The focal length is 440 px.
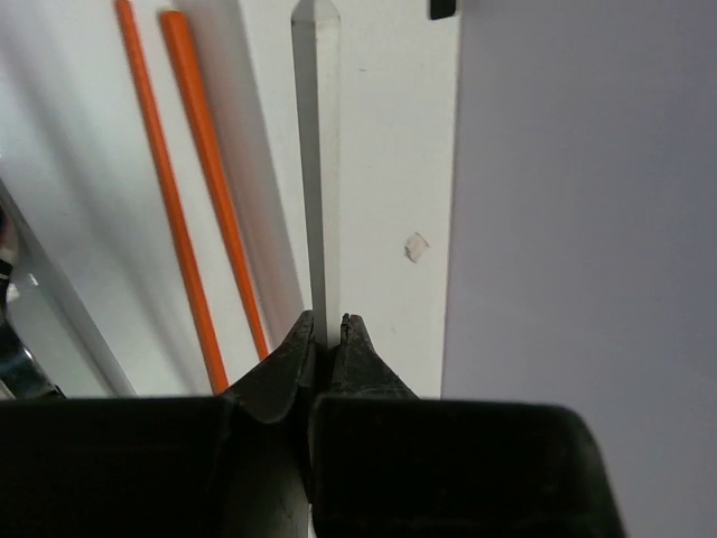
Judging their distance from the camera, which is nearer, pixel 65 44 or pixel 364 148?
pixel 65 44

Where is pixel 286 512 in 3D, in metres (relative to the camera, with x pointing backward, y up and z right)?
(-0.069, -0.038, -0.010)

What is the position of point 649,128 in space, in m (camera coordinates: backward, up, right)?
(-0.250, 0.083, 0.172)

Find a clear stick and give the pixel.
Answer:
[325, 168]

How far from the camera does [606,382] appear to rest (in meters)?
0.35

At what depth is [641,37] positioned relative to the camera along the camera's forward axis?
0.766 ft

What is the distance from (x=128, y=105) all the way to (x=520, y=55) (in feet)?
0.78

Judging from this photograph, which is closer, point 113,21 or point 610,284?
point 113,21

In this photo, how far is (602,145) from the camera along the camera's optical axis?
270 mm

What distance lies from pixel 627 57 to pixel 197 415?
29.6 centimetres

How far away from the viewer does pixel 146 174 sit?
165 mm

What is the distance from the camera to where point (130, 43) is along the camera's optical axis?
0.474 ft

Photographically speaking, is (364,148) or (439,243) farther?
(439,243)

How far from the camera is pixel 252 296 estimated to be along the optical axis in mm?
221

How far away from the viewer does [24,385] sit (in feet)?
0.49

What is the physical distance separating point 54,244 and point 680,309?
34.6 centimetres

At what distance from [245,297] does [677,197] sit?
0.834ft

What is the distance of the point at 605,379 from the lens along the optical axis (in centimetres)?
34.6
